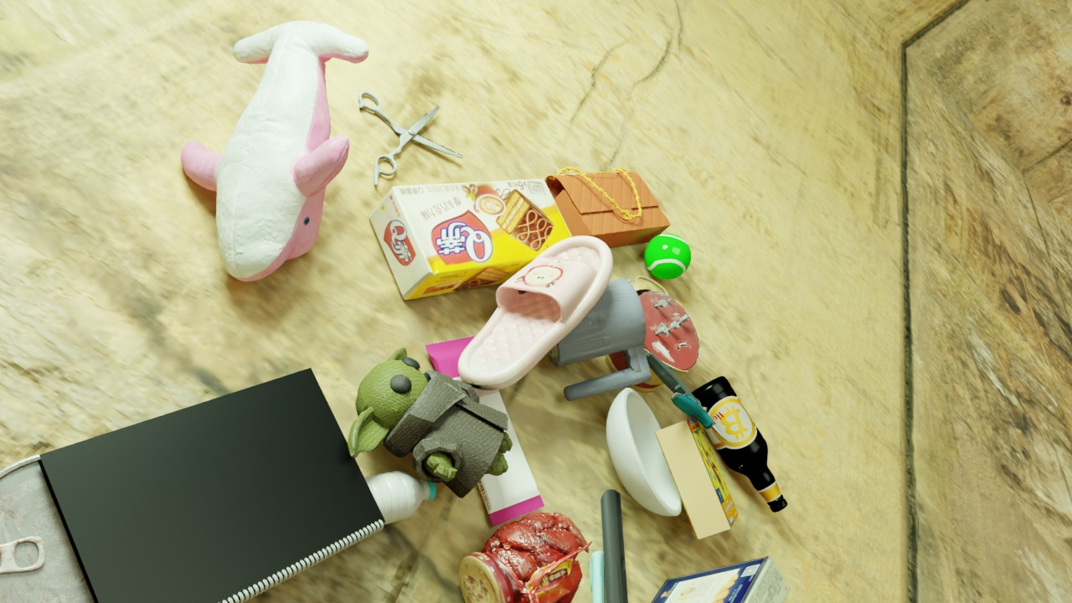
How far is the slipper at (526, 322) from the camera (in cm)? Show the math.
Opposite edges: (461, 379), (604, 242)
True size across the view ≈ 21.0 cm
Size in the image = √((604 - 461)² + (379 - 242)²) = 198 px
Focal length ≈ 770 px
Depth = focal length × true size / size in the image = 770 × 21.0 / 198 = 81.7 cm
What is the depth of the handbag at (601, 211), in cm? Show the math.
Opposite edges: (546, 178), (669, 225)
True size across the view ≈ 18.3 cm
Size in the image = √((669 - 546)² + (225 - 178)²) = 132 px
Depth = focal length × true size / size in the image = 770 × 18.3 / 132 = 106.8 cm
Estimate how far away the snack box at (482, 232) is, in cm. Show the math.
Opposite edges: (380, 248), (562, 215)
True size across the view ≈ 21.3 cm
Size in the image = √((562 - 380)² + (248 - 215)²) = 185 px
Depth = focal length × true size / size in the image = 770 × 21.3 / 185 = 88.7 cm
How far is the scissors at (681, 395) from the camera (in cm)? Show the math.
Opposite edges: (645, 352), (712, 429)
True size across the view ≈ 12.0 cm
Size in the image = √((712 - 645)² + (429 - 352)²) = 102 px
Depth = focal length × true size / size in the image = 770 × 12.0 / 102 = 90.6 cm
